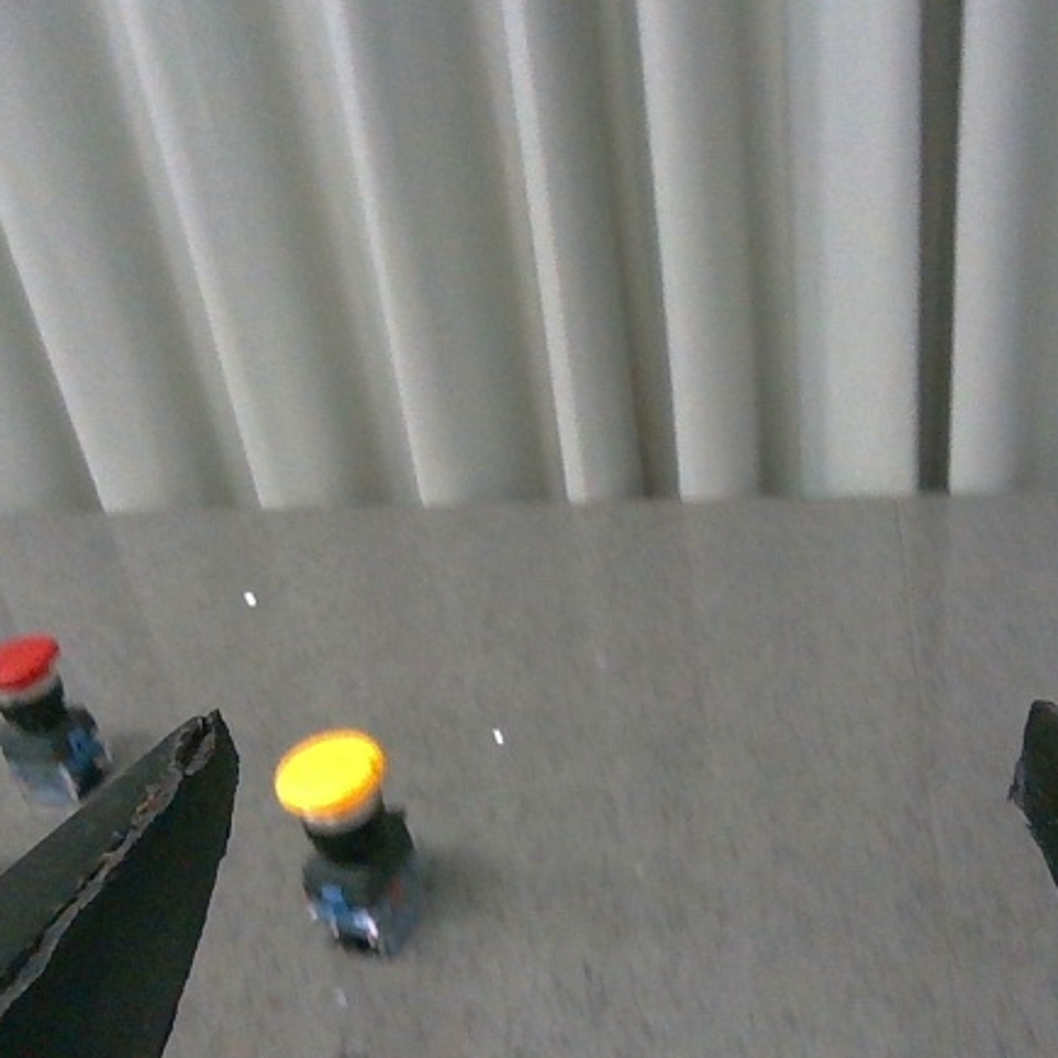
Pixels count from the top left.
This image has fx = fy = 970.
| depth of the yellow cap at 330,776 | 33.1 cm |
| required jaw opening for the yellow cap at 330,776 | 3.7 cm |
